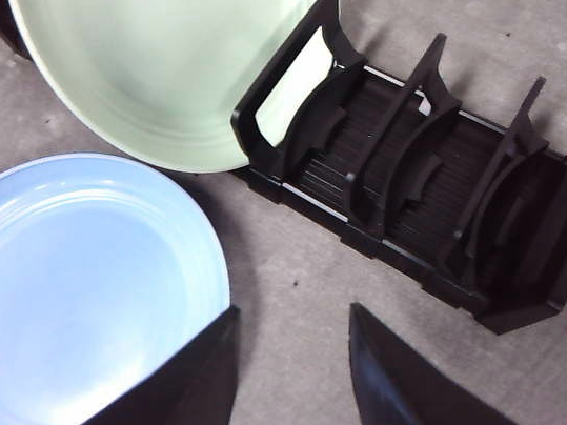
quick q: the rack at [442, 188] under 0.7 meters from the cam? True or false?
true
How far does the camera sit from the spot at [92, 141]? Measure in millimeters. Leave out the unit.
339
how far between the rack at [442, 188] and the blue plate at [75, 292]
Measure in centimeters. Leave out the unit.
24.0
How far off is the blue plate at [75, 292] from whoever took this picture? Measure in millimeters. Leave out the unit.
299
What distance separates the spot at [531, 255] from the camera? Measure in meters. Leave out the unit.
0.251
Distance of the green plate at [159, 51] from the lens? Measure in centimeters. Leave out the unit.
27.2
